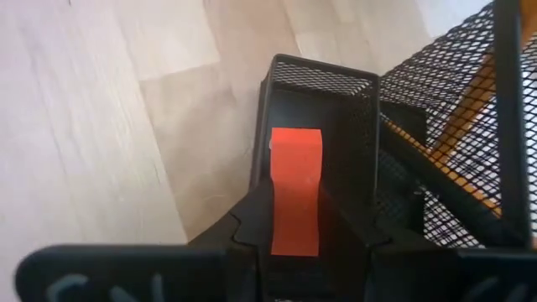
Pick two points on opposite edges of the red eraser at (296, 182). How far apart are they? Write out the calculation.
Actual size ~ 4.7 cm
Edge pixels: (296, 128), (296, 256)
Apparent size = 256 - 128 = 128 px
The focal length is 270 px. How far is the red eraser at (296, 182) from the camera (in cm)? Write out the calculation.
Depth = focal length * actual size / apparent size = 270 * 4.7 / 128 = 9.9 cm
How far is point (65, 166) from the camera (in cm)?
13.4
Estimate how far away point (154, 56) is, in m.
0.148
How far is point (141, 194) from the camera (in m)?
0.139
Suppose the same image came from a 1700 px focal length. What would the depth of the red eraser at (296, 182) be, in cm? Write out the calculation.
Depth = focal length * actual size / apparent size = 1700 * 4.7 / 128 = 62.4 cm
